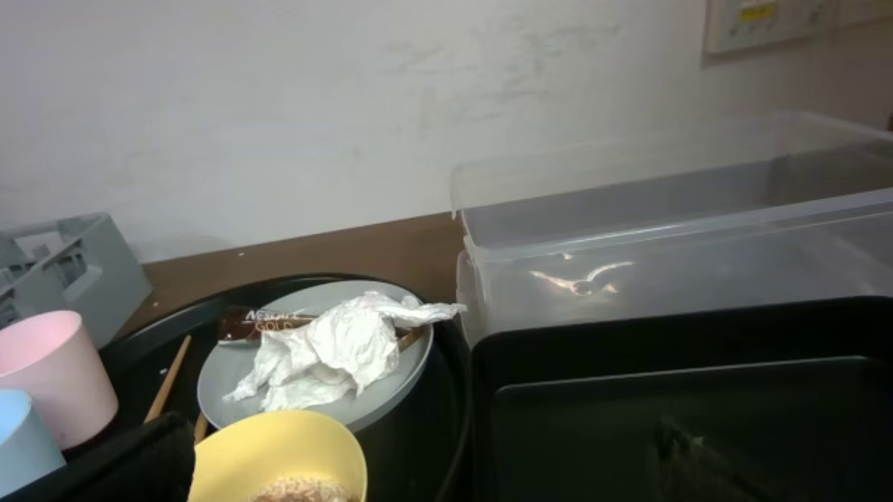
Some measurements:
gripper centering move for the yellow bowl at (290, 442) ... left 3.0 in / down 5.6 in
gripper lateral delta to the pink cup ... left 9.6 in
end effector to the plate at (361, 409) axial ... 7.4 in
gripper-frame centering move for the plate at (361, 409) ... left 1.6 in / down 6.3 in
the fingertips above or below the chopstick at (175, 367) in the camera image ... below
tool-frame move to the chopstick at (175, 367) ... left 8.4 in / down 7.2 in / forward 10.5 in
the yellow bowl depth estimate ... 11.1 in
